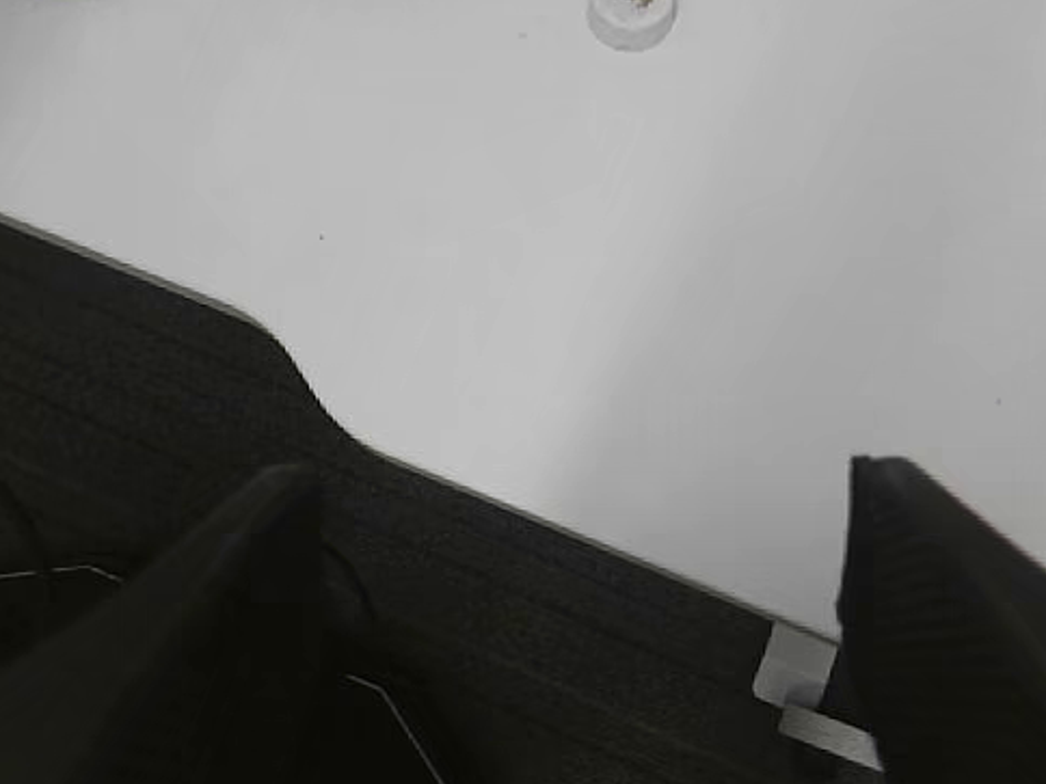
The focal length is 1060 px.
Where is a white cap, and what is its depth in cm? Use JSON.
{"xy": [632, 9], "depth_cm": 35.0}
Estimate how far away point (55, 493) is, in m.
0.986
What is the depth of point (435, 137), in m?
0.344
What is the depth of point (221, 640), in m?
0.089
